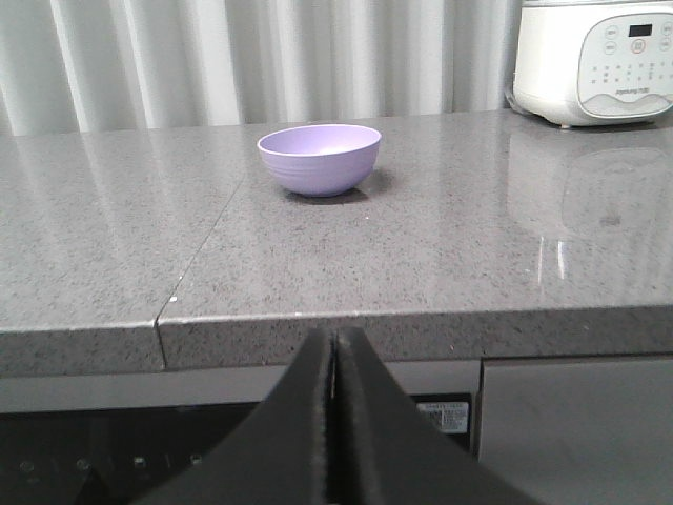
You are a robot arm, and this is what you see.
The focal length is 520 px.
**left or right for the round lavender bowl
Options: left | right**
left

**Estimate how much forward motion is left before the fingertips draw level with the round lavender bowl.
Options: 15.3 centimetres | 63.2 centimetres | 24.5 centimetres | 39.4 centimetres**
39.4 centimetres

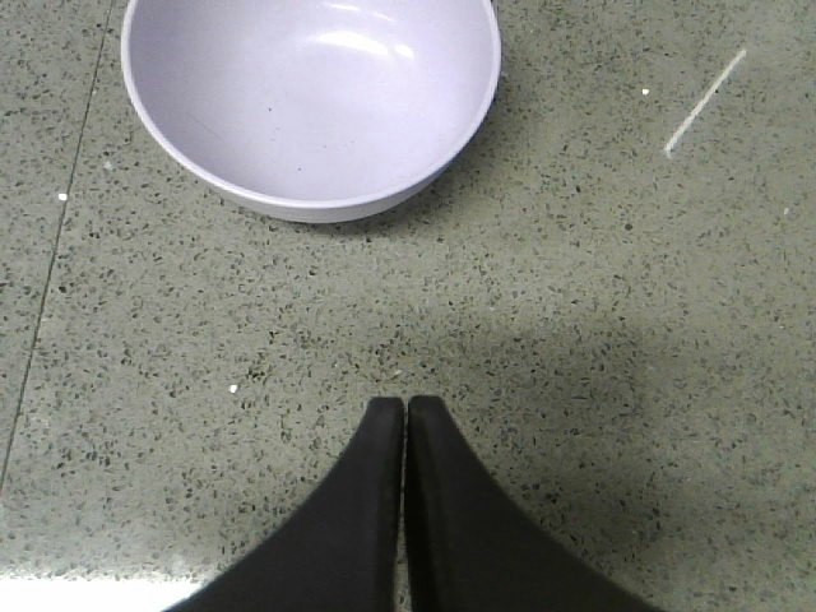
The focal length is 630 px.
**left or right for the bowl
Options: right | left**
left

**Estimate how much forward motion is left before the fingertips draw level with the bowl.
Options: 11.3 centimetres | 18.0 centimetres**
18.0 centimetres

